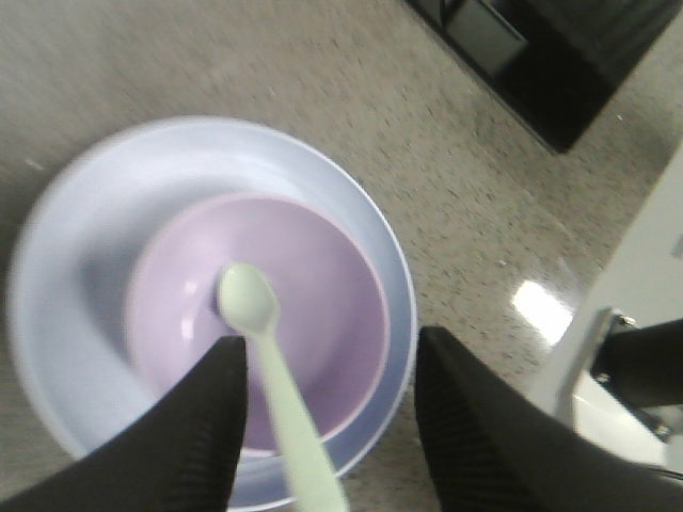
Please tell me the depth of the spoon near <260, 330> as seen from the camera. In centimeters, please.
28.9 centimeters
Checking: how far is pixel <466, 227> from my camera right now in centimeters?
38.4 centimeters
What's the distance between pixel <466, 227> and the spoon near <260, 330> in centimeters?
17.6 centimeters
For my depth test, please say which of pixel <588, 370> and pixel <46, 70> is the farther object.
Pixel <588, 370>
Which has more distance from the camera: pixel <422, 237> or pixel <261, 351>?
Pixel <422, 237>
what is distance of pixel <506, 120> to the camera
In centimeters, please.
43.4 centimeters
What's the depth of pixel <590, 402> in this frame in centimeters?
42.0 centimeters
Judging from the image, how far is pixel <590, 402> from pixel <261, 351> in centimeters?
29.0 centimeters
